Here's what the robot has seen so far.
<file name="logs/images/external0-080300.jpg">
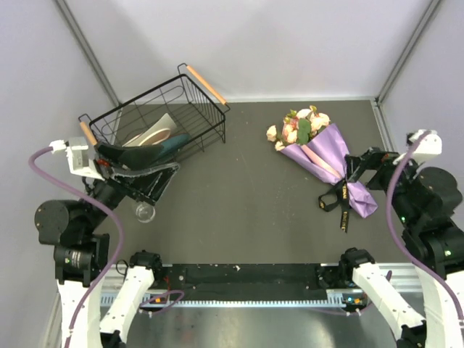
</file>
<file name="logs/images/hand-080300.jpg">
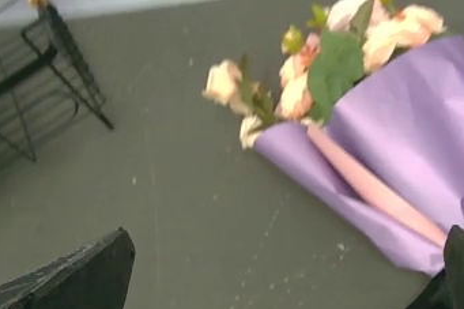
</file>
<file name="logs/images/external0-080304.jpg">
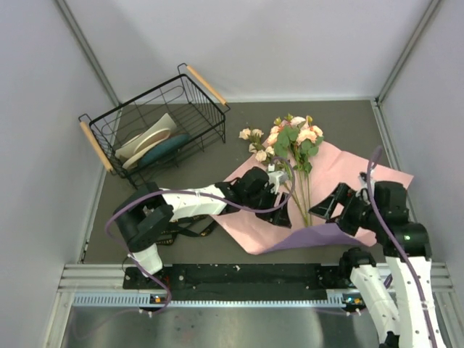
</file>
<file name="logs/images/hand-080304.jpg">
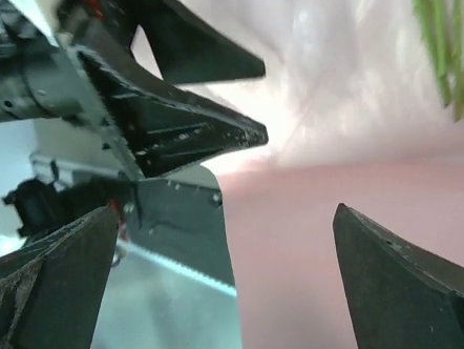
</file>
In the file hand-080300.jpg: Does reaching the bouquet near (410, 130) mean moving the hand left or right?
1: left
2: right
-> 2
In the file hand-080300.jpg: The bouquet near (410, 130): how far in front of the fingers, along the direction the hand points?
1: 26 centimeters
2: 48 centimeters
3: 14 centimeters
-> 1
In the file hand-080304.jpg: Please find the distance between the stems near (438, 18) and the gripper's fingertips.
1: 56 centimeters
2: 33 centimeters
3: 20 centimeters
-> 3
